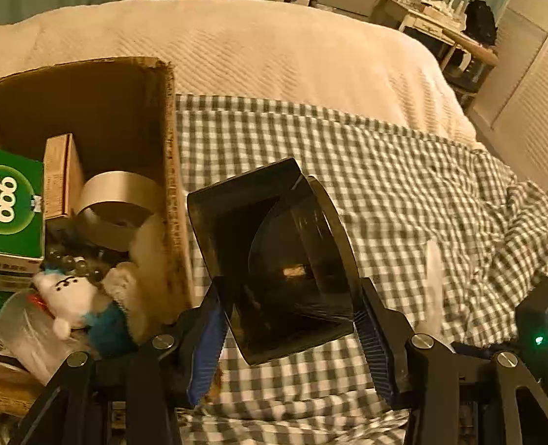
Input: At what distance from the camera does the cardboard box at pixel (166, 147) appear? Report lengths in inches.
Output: 6.7
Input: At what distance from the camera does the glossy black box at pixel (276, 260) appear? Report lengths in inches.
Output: 4.4
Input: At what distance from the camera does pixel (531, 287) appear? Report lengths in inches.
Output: 12.7
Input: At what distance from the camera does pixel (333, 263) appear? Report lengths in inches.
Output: 4.1
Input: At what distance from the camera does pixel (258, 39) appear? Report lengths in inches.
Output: 17.7
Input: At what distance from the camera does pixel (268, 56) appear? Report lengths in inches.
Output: 17.4
